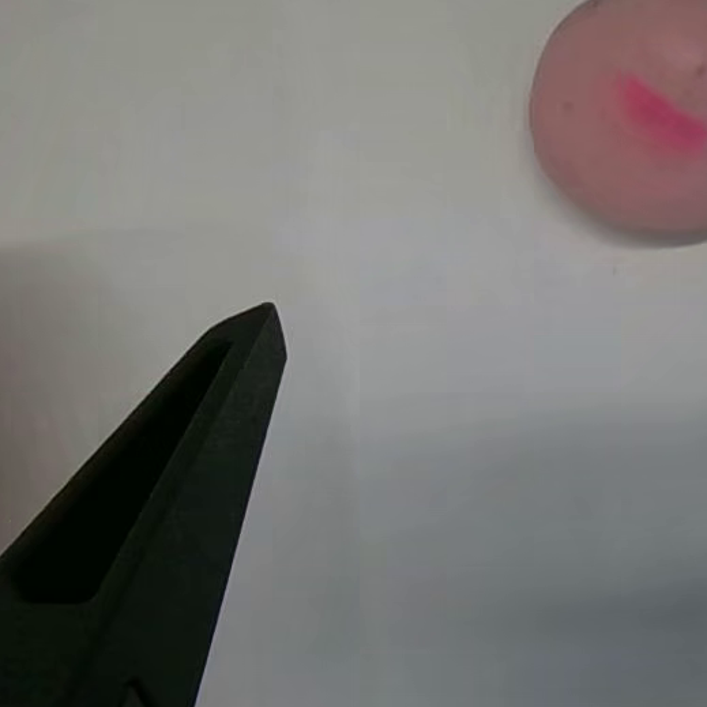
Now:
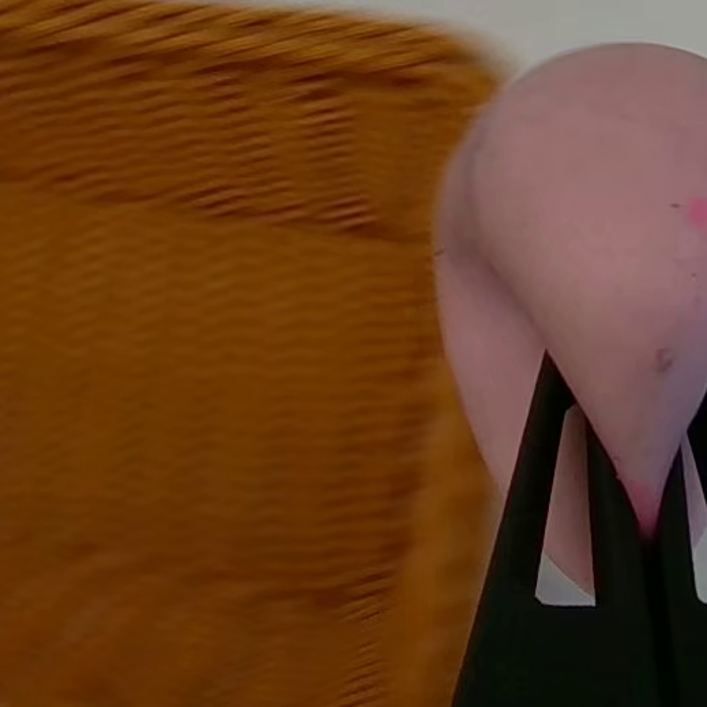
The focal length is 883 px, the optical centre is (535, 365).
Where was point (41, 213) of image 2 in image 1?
out of view
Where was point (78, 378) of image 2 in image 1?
out of view
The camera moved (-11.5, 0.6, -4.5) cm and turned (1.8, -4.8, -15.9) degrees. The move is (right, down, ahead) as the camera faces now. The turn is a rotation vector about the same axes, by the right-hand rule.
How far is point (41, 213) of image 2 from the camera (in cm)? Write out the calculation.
In image 1: out of view, so can't triangulate
Depth by eye ≈ 30.3 cm
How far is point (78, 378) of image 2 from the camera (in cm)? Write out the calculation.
In image 1: out of view, so can't triangulate
Depth by eye ≈ 29.9 cm
